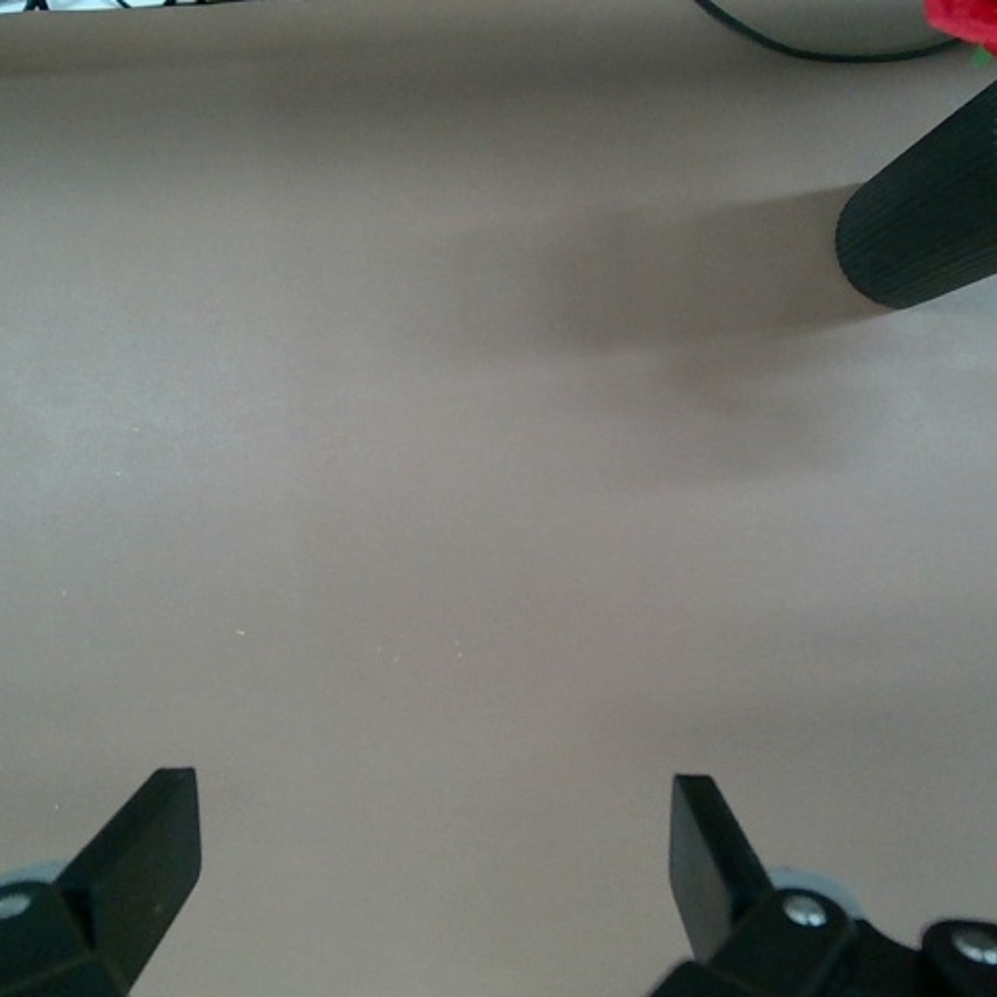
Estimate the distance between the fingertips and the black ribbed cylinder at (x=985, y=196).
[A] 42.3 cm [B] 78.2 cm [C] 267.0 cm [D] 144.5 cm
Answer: A
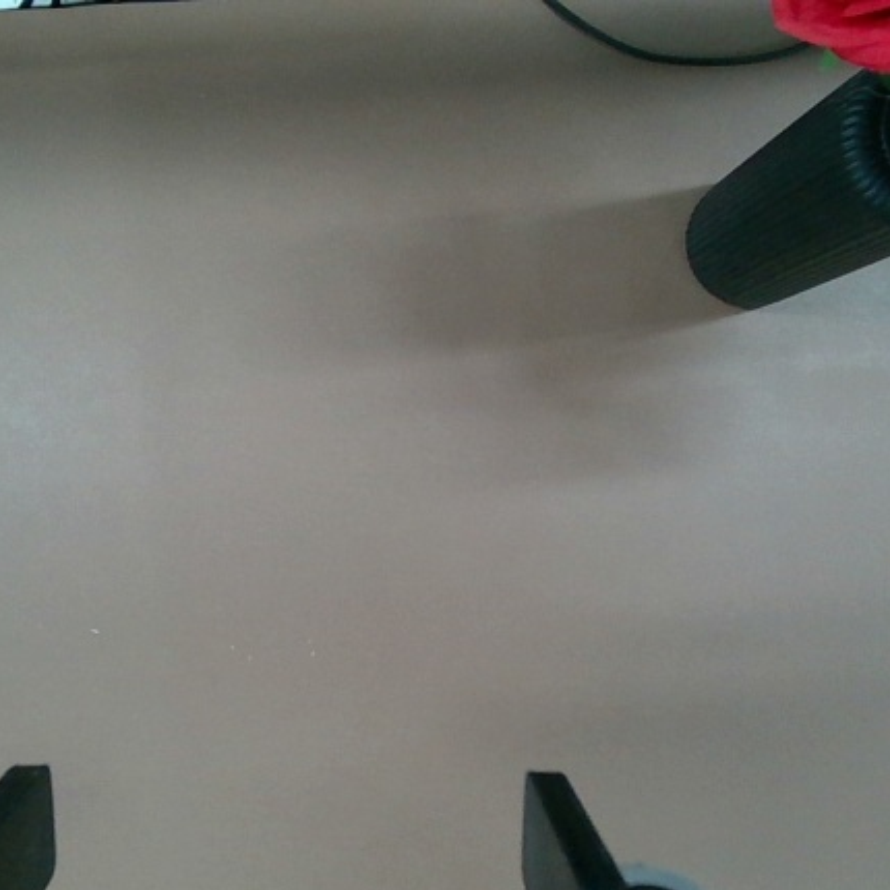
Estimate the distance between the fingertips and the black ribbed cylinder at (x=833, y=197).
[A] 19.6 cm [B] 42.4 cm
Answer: B
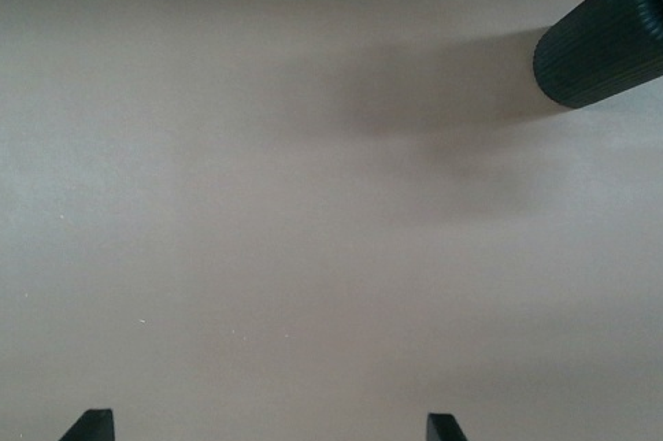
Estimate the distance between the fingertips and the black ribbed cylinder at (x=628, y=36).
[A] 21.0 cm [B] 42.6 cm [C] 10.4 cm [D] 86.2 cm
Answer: B
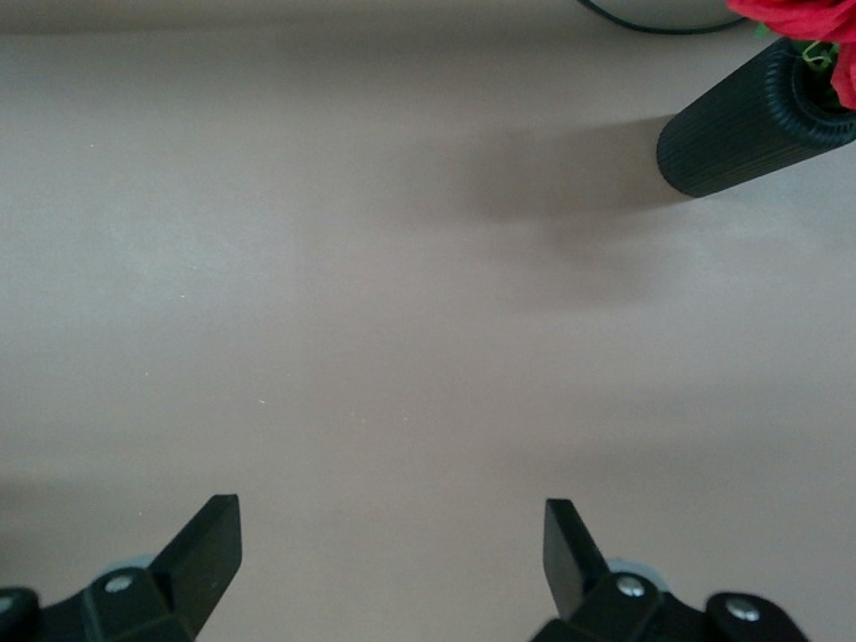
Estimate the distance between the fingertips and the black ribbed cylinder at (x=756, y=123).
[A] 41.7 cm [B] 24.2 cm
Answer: A
